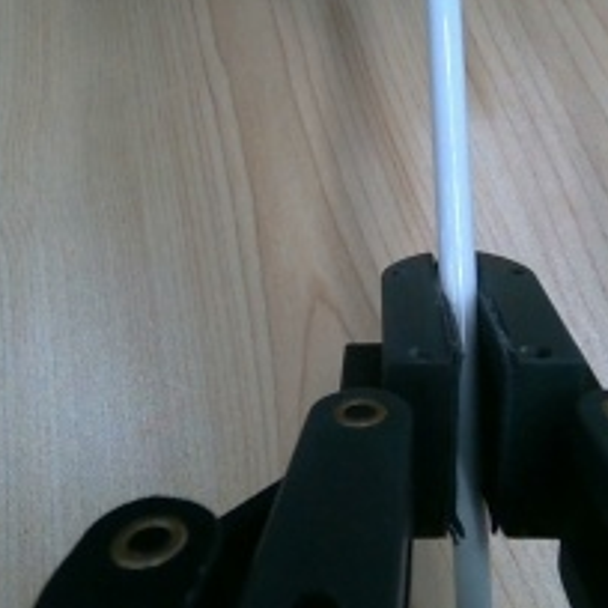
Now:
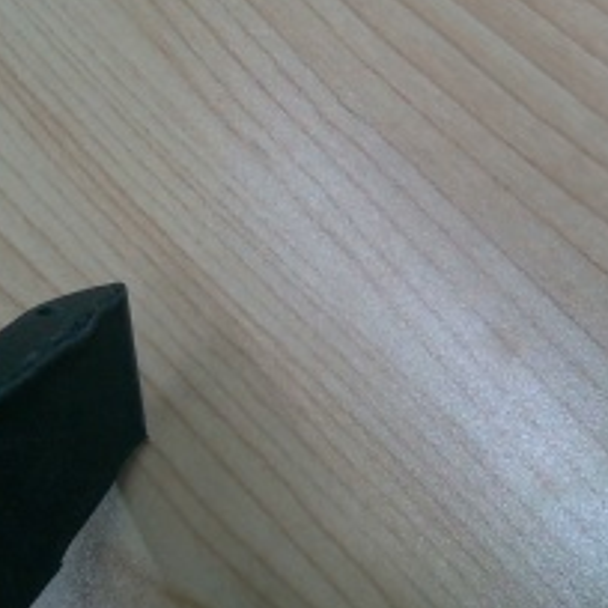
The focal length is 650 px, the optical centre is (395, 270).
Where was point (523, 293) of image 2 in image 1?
out of view
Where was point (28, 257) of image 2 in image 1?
hidden
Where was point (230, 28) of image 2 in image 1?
[591, 222]
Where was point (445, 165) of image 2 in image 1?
out of view
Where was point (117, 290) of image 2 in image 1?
on the gripper
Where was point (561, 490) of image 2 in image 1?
out of view
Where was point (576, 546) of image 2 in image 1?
out of view
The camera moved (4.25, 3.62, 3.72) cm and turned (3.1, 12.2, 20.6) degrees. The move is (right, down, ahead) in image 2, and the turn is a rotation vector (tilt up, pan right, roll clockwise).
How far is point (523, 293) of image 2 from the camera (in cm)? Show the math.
Same point in image 1: out of view, so can't triangulate
Depth by eye ≈ 10.6 cm
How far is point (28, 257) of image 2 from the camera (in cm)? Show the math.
Same point in image 1: hidden, so can't triangulate
Depth by eye ≈ 10.9 cm
